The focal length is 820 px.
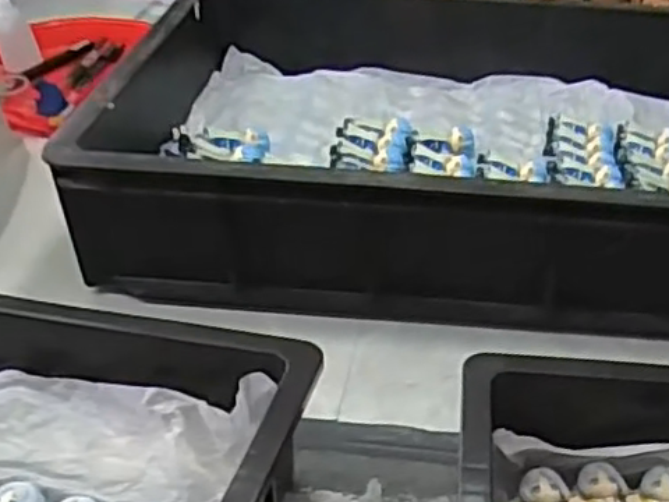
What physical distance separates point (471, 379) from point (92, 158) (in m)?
0.314

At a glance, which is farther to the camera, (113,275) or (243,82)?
(243,82)

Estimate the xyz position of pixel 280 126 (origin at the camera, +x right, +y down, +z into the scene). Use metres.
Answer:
(-0.048, -0.117, 0.817)

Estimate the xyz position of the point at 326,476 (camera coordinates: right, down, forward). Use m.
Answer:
(-0.005, 0.139, 0.504)

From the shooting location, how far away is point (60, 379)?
508mm

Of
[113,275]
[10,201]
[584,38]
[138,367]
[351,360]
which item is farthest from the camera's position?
[584,38]

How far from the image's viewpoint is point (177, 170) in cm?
57.9

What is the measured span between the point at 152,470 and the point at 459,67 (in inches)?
23.60

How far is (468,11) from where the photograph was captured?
89.1 cm

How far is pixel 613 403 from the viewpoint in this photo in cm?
51.6

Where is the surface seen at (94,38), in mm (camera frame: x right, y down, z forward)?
(-273, -242, 1041)

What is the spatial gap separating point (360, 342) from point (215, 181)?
0.152 metres

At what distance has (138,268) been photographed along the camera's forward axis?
0.646 m

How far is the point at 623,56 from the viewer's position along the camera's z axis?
2.846 ft

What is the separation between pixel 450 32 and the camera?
897 mm

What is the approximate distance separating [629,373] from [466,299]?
183 mm

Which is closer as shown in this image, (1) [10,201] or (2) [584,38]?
(1) [10,201]

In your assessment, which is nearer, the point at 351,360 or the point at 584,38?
the point at 351,360

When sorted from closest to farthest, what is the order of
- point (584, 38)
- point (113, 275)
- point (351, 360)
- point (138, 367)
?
point (138, 367)
point (351, 360)
point (113, 275)
point (584, 38)

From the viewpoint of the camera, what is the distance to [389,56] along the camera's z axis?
91.7 cm

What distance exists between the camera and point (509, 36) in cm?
89.3

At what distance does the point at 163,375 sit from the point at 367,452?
0.136 m

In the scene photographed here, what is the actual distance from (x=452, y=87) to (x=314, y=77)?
14.5cm
